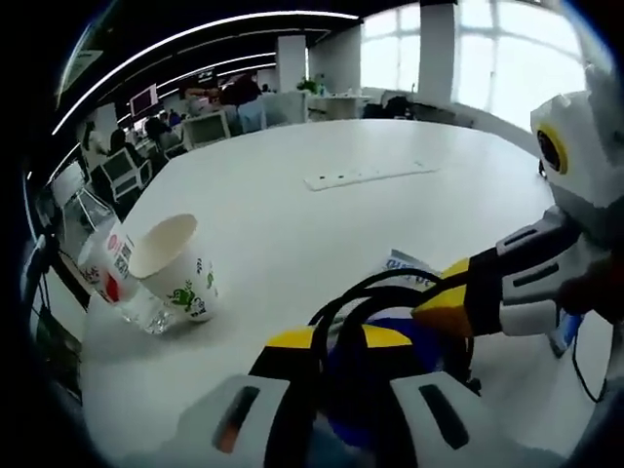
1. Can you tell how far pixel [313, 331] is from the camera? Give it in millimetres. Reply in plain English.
Estimated at 102 millimetres.
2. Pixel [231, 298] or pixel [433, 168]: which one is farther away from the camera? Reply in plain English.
Pixel [433, 168], I'd say.
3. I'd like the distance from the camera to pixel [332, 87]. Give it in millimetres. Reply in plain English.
It's about 4250 millimetres away.
